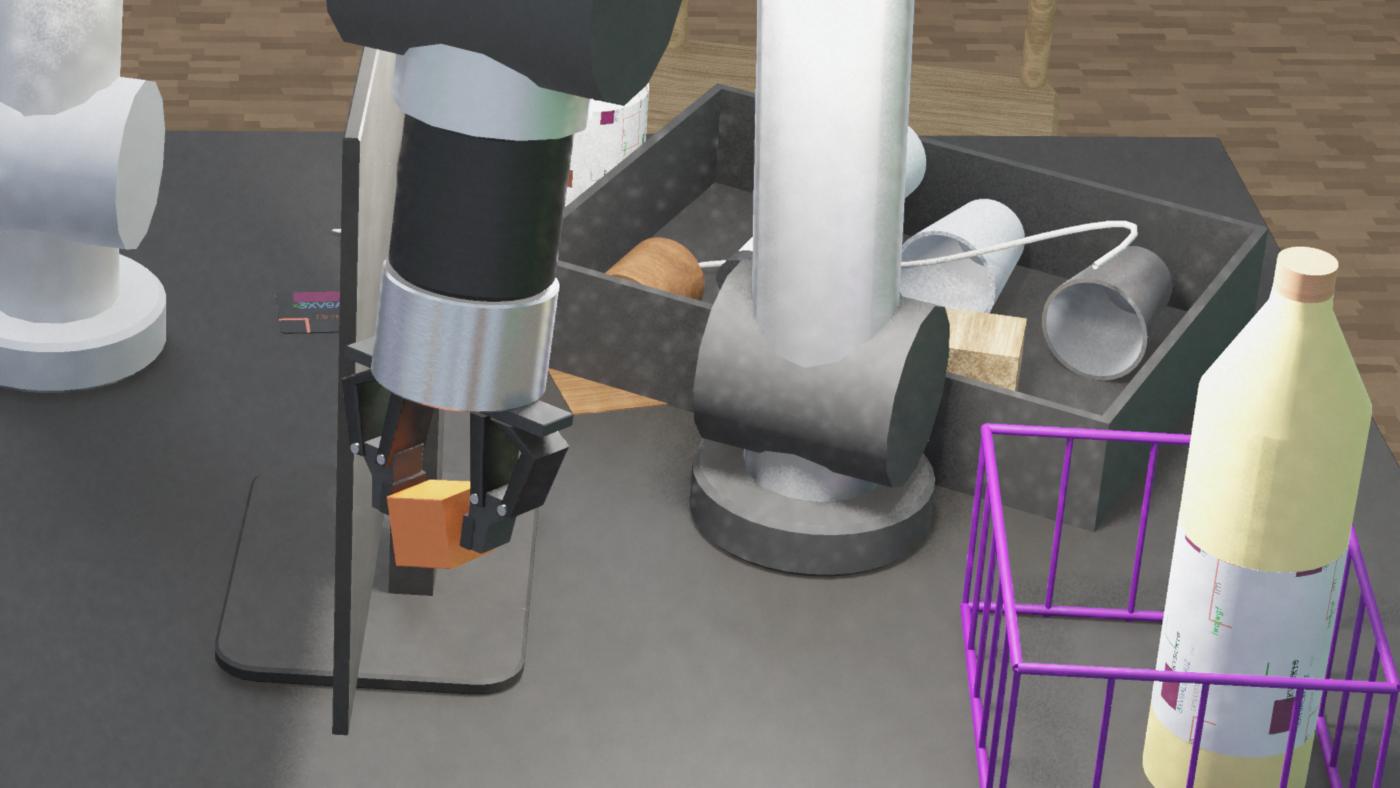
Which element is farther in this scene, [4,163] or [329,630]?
[4,163]

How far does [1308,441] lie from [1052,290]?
630 mm

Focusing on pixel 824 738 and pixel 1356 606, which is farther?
pixel 1356 606

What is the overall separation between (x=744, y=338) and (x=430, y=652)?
25.9 centimetres

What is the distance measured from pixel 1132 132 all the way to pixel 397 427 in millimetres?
3315

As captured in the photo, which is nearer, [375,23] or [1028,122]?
[375,23]

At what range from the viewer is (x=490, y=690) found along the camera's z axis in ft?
6.519

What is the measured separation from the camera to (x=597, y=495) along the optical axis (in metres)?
2.179

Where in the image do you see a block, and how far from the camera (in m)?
(430, 524), 1.587 m

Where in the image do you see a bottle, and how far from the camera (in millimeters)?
[1261, 537], 1849 millimeters

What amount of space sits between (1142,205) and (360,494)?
2.574ft

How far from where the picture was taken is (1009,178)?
2.443 m

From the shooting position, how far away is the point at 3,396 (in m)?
2.235

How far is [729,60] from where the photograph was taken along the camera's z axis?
3814mm

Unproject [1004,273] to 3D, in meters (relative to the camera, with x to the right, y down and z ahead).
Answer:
(0.198, -0.078, 2.368)

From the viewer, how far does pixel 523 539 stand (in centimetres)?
211.2

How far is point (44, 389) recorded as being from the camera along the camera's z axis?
2.236 metres

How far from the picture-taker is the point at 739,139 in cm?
252.4

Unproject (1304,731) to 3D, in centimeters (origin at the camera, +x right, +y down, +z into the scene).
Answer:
(31.9, 17.8, 192.3)
